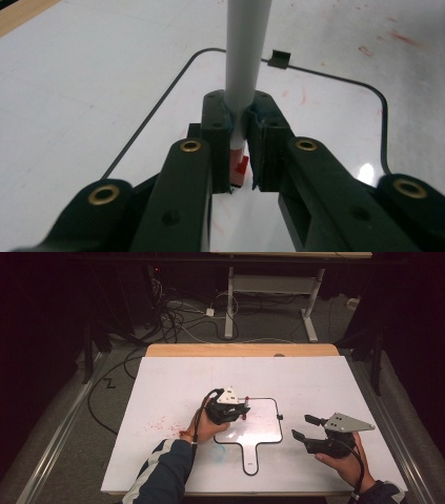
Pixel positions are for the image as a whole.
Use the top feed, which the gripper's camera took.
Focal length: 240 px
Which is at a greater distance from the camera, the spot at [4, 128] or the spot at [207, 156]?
spot at [4, 128]

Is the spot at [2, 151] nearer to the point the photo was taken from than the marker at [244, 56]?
No.

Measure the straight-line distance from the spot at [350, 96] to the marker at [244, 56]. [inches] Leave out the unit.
5.5

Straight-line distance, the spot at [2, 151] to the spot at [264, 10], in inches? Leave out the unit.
7.9

